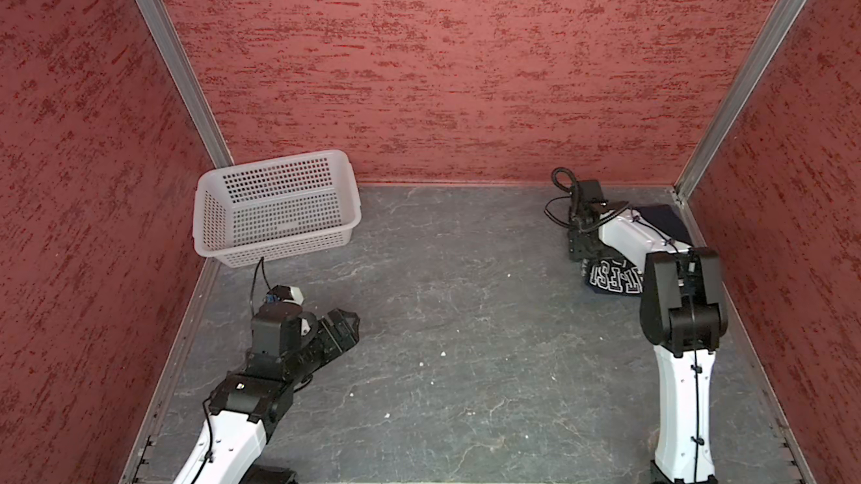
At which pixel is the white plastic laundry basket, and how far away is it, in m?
(250, 213), 1.168 m
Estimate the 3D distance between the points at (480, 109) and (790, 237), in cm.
67.7
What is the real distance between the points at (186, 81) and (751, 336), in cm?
133.9
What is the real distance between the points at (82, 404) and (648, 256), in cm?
88.2
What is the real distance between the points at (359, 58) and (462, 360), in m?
0.655
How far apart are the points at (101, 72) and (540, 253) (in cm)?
92.5
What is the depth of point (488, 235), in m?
1.139
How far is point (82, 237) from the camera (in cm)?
74.0
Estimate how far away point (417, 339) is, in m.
0.961
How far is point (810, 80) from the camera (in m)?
0.869
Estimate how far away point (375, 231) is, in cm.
114.5
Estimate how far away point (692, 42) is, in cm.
97.2
